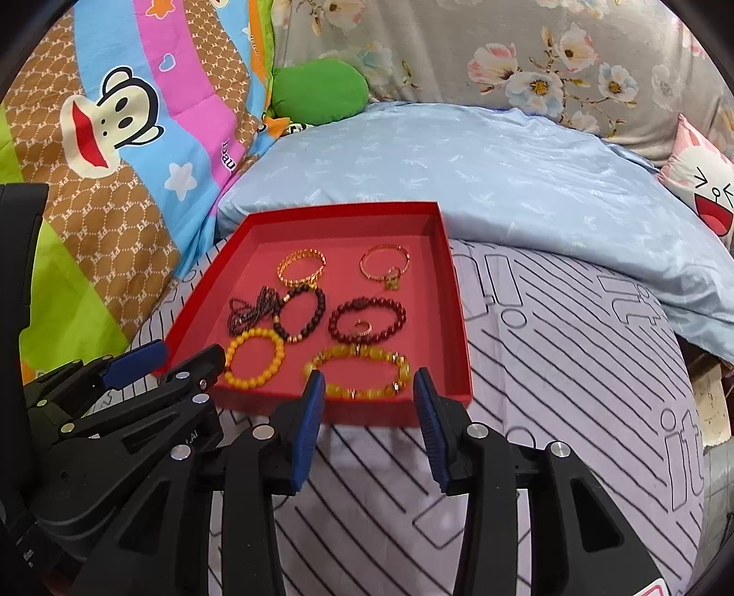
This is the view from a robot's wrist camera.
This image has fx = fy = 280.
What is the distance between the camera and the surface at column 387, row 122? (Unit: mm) 682
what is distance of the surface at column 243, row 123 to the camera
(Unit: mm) 480
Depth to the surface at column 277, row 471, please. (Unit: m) 0.065
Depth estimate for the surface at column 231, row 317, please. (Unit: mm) 269
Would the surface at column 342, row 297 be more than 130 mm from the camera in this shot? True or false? True
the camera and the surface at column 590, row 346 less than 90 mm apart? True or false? False
